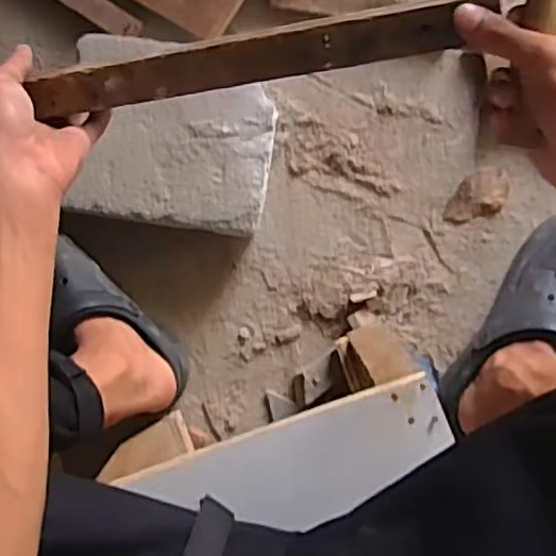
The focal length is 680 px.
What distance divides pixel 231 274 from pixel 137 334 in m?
0.140

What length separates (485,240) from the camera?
796mm

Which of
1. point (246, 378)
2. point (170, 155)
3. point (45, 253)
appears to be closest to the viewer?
point (45, 253)

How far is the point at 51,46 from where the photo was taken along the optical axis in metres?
0.780

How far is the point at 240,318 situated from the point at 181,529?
34.2 centimetres

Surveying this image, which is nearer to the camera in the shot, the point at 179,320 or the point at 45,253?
the point at 45,253

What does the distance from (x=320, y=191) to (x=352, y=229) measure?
0.055m

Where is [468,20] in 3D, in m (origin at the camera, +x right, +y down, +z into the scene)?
(0.114, -0.159, 0.415)

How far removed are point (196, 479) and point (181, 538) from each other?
0.097 metres

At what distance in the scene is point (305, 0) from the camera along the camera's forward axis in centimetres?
77.4

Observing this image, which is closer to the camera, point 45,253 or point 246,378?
point 45,253

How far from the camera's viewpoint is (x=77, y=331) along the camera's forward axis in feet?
2.230

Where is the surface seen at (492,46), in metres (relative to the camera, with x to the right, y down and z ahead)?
(0.126, -0.141, 0.410)

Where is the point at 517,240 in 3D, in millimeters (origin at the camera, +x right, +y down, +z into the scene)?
(262, -49, 804)

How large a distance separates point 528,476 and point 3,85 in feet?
1.323

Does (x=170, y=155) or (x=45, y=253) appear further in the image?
(x=170, y=155)

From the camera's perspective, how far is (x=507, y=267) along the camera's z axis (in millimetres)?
797

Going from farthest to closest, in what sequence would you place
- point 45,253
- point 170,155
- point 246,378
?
1. point 246,378
2. point 170,155
3. point 45,253

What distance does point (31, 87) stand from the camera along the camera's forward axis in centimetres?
46.1

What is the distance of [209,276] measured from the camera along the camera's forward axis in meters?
0.798

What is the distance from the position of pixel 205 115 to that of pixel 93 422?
334mm

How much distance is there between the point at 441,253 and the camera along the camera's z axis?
2.602 ft

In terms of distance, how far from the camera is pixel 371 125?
790 millimetres
